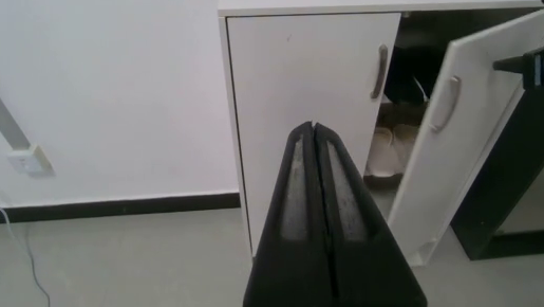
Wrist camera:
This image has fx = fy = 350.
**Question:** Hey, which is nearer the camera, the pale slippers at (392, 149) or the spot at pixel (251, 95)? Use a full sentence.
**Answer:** Looking at the pale slippers at (392, 149) and the spot at pixel (251, 95), what sits nearer the lens is the spot at pixel (251, 95).

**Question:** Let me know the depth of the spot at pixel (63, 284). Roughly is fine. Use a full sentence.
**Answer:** The range from the camera to the spot at pixel (63, 284) is 1.00 m.

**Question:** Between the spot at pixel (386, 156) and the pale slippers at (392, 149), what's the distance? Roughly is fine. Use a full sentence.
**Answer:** As the crow flies, the spot at pixel (386, 156) to the pale slippers at (392, 149) is 0.03 m.

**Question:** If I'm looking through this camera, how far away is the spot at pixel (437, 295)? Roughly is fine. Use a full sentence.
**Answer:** The depth at the spot at pixel (437, 295) is 0.96 m.

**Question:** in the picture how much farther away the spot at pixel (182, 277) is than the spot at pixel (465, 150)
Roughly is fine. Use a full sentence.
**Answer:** Behind the spot at pixel (465, 150), at a greater camera distance, sits the spot at pixel (182, 277), by 0.36 m.

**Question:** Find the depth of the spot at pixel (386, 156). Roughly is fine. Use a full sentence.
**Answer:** The distance from the camera to the spot at pixel (386, 156) comes out to 0.83 m.

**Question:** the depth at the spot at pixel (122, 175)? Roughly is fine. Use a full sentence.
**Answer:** The distance from the camera to the spot at pixel (122, 175) comes out to 1.03 m.

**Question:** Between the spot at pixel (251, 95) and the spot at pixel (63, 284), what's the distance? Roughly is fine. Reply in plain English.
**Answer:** Straight-line distance, the spot at pixel (251, 95) to the spot at pixel (63, 284): 0.86 m.

